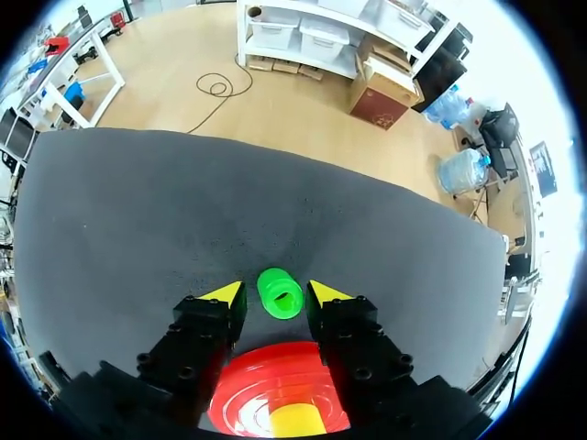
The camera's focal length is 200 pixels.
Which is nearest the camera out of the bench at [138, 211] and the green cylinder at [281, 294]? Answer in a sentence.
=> In the depth comparison of the bench at [138, 211] and the green cylinder at [281, 294], the closer one is the green cylinder.
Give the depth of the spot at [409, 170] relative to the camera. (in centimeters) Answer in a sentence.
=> In this image, the depth of the spot at [409, 170] is roughly 109.0 centimeters.
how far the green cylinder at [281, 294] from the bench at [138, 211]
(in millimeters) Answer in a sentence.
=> The actual distance between the green cylinder at [281, 294] and the bench at [138, 211] is close to 152 millimeters.
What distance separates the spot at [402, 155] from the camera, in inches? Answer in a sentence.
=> Seen from the camera, the spot at [402, 155] lies at a depth of 43.3 inches.
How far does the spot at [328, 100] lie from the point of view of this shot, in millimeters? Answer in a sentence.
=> From where the picture was taken, the spot at [328, 100] is about 1100 millimeters away.
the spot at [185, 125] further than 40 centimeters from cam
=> yes
